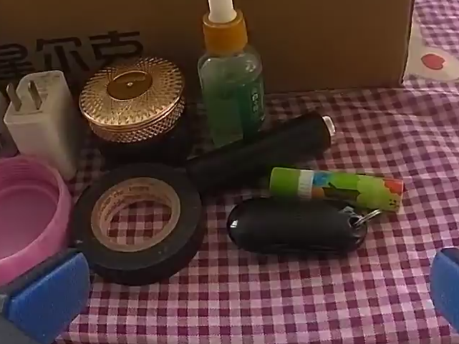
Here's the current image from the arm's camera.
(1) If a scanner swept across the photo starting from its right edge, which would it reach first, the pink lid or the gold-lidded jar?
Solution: the gold-lidded jar
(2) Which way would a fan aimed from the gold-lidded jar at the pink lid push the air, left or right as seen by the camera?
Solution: left
